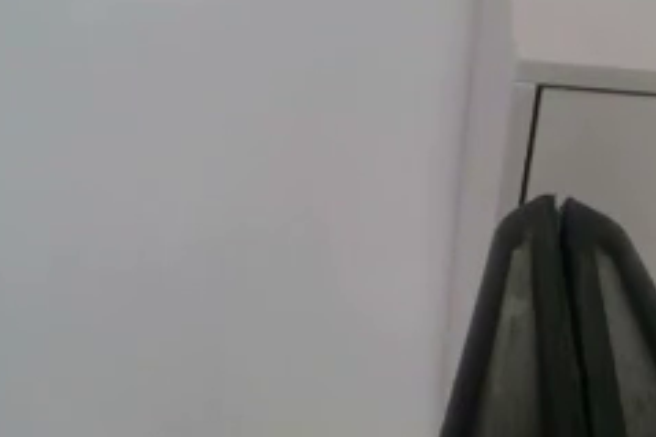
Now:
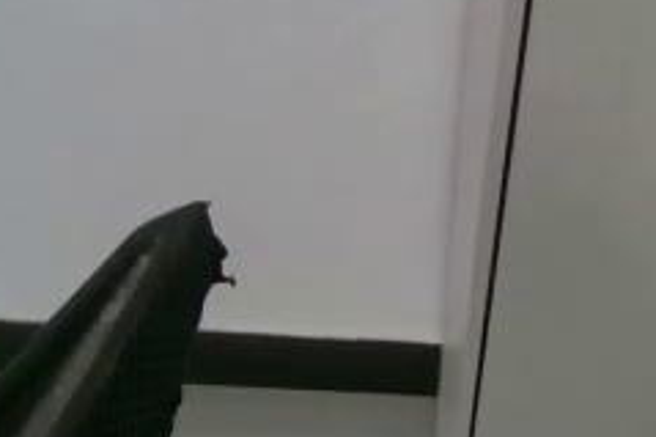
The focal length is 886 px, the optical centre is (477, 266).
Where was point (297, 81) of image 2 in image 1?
[301, 312]
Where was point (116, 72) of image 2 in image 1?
[141, 306]
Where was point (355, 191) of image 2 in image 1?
[351, 391]
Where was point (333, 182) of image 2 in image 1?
[332, 385]
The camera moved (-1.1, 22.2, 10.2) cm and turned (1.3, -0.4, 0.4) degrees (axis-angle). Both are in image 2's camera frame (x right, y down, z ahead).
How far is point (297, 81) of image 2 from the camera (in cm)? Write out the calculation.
Same point in image 1: (301, 312)
Lens distortion: small
Corrected for the turn = (301, 312) rotated by (-1.3, 0.4, -0.4) degrees = (308, 333)
Disparity in y = 333 - 81 = 252 px
Pixels from centre = 333 - 266 = 67 px
Depth = (focal length * move down - pixels from centre * move ahead) / disparity = (886 * 22.2 - 67 * 10.2) / 252 = (19669.2 - 683.4) / 252 = 18985.8 / 252 = 75.3 cm
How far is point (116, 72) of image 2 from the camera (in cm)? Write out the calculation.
Same point in image 1: (141, 306)
Lens distortion: small
Corrected for the turn = (141, 306) rotated by (-1.3, 0.4, -0.4) degrees = (148, 328)
Disparity in y = 328 - 72 = 256 px
Pixels from centre = 328 - 266 = 62 px
Depth = (focal length * move down - pixels from centre * move ahead) / disparity = (886 * 22.2 - 62 * 10.2) / 256 = (19669.2 - 632.4) / 256 = 19036.8 / 256 = 74.4 cm
